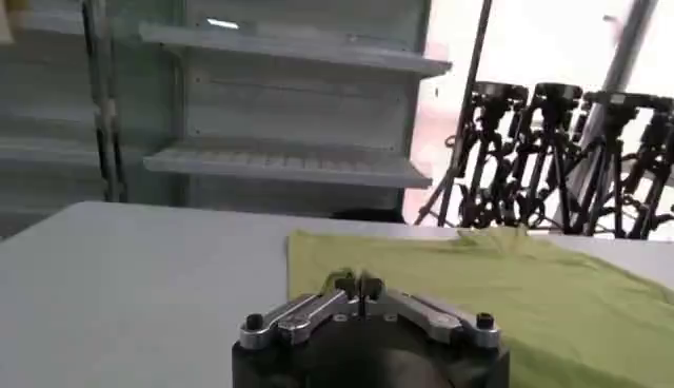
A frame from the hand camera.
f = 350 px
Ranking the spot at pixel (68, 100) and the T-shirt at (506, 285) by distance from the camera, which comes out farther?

the spot at pixel (68, 100)

